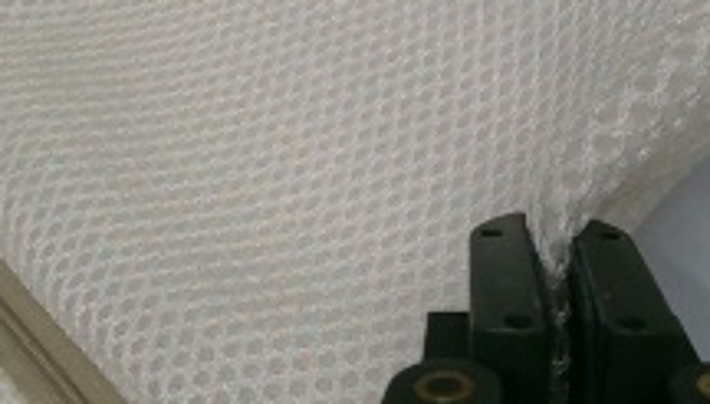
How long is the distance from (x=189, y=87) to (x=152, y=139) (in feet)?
0.052

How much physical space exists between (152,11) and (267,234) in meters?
0.077

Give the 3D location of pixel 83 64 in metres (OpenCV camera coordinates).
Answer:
(-0.069, -0.035, 0.203)

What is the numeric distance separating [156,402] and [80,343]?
1.16 inches

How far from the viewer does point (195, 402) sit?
0.436 feet

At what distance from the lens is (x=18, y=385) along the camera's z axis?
161 millimetres

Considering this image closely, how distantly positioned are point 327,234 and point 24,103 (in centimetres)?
9.7

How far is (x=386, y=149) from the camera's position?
0.156 m

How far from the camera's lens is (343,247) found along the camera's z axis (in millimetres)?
148

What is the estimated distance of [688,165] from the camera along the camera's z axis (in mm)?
105

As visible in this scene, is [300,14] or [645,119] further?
[300,14]

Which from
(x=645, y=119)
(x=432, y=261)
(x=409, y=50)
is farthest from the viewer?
(x=409, y=50)

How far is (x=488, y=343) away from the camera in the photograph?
0.076 m

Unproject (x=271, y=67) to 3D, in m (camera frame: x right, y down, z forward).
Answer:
(-0.019, -0.032, 0.180)

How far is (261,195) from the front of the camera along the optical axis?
16.8cm

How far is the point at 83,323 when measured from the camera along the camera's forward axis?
16.1cm

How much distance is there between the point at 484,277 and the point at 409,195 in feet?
0.196

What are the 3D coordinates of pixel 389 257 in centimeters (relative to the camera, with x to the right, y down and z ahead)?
(0.7, 1.1, 14.1)

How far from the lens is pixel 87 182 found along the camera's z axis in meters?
0.185

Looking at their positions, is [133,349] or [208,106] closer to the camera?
[133,349]

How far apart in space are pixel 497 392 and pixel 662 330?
0.019 m

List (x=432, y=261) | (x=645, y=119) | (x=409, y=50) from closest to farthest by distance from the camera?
(x=645, y=119), (x=432, y=261), (x=409, y=50)
